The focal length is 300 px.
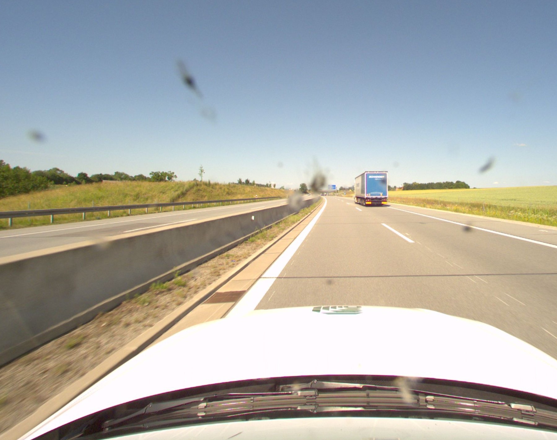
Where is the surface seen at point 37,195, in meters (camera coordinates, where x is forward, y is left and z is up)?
(50.06, 33.61, 3.80)

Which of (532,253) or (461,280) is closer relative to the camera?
(461,280)

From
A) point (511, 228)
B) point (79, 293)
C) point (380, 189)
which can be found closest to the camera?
point (79, 293)

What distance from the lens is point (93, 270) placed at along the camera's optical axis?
4412 mm

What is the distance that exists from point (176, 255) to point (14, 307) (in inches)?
111

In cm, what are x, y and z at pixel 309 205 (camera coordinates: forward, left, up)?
(3515, -392, 175)

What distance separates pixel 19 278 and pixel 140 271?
175cm

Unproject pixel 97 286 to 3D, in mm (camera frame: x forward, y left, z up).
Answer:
(4423, 2226, -809)

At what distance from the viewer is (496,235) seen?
9310 mm

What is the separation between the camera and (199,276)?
238 inches

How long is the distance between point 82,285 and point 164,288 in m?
1.18

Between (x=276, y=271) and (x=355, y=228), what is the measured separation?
7.26 m

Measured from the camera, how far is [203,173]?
231ft

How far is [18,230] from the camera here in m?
15.6

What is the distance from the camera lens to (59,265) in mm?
3970

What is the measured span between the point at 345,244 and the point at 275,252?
2.10m

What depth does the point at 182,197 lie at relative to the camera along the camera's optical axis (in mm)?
47117

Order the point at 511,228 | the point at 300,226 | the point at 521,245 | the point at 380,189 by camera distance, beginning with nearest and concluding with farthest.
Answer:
the point at 521,245 → the point at 511,228 → the point at 300,226 → the point at 380,189

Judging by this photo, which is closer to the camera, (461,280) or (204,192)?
(461,280)

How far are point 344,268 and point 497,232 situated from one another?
7623 mm

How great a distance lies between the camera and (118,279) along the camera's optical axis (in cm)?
479

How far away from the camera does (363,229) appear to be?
12.3 metres

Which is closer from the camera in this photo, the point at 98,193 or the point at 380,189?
the point at 380,189
